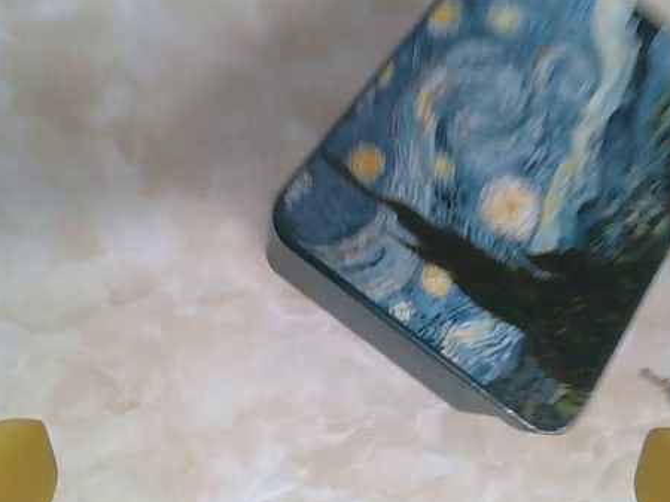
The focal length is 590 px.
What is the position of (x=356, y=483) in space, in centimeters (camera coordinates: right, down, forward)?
(0.9, 10.1, 25.6)

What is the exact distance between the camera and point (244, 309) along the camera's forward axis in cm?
26.2

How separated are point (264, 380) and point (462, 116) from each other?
0.138 m

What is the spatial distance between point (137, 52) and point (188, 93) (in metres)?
0.031

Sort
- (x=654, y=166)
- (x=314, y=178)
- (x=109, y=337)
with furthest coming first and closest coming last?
(x=109, y=337) > (x=654, y=166) > (x=314, y=178)

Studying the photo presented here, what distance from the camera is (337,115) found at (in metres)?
0.288

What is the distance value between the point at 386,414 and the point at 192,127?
0.159 meters

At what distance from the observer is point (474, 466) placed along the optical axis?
266mm

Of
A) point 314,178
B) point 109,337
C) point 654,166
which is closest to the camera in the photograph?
point 314,178

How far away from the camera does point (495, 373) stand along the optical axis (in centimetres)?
19.8

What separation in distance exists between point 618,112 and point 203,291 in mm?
187

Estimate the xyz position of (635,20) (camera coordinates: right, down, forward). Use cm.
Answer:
(12.4, -9.5, 23.6)

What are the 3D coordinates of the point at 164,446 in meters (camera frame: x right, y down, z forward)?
(-0.071, 0.081, 0.246)

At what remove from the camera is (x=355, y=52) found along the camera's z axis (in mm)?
296

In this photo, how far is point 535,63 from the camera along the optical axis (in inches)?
8.80

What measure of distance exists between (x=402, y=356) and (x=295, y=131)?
117mm

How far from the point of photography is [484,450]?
0.879 ft

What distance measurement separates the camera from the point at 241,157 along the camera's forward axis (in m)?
0.275

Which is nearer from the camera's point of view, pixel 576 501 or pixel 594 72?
pixel 594 72

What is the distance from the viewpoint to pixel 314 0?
0.978 ft

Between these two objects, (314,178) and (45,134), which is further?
(45,134)

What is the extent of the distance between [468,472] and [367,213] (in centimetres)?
13.9
